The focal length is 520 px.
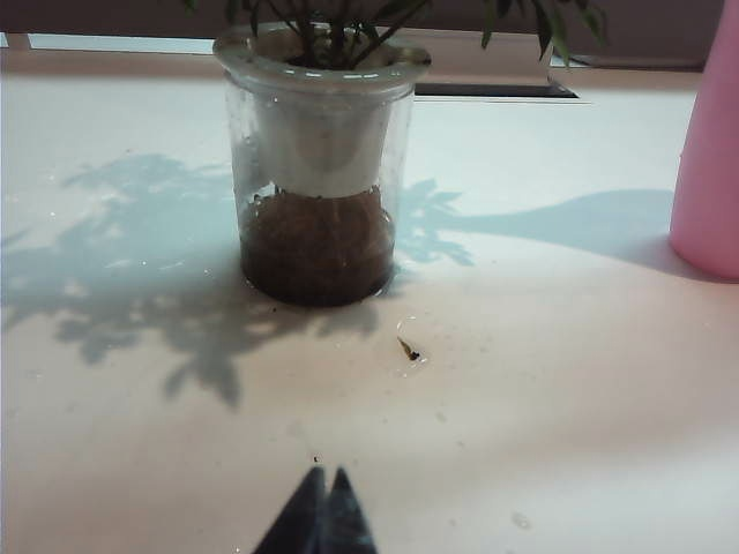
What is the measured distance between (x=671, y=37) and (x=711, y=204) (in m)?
0.60

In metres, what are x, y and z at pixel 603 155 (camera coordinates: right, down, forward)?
(0.234, -0.129, 0.551)

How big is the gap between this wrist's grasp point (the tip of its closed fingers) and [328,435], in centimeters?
15.7

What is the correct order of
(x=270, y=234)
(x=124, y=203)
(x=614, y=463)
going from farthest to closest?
(x=124, y=203) > (x=270, y=234) > (x=614, y=463)

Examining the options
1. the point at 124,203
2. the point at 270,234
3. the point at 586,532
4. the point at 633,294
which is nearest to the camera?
the point at 586,532

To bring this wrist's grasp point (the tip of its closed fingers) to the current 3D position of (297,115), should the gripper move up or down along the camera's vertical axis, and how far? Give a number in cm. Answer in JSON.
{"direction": "up", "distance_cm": 11.5}

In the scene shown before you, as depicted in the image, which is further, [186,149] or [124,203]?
[186,149]

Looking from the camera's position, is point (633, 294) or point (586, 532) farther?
point (633, 294)

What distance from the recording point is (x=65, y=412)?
0.798 ft

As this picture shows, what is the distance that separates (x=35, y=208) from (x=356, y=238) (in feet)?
0.80

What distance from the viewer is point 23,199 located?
0.38 meters

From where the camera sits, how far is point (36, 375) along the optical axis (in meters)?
0.26

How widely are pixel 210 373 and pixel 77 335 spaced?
7.8 cm

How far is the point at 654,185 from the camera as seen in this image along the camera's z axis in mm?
501

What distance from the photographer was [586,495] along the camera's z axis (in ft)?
0.77

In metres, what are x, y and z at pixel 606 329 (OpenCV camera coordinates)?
(0.141, 0.032, 0.327)

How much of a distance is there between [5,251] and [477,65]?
0.62 m

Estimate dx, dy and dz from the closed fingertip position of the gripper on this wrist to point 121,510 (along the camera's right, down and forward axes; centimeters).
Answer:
(-9.3, 5.5, 11.5)

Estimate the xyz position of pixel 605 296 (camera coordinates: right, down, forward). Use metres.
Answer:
(0.152, 0.012, 0.354)

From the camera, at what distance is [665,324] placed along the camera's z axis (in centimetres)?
33.6

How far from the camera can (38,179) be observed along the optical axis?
407mm

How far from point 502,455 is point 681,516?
0.08 meters

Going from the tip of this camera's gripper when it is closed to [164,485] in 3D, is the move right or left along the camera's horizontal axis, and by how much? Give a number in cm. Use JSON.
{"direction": "left", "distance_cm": 8.1}

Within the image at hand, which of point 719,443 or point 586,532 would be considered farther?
point 719,443

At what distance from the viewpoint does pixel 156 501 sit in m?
0.21

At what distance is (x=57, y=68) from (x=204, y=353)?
512mm

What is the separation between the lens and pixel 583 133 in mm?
596
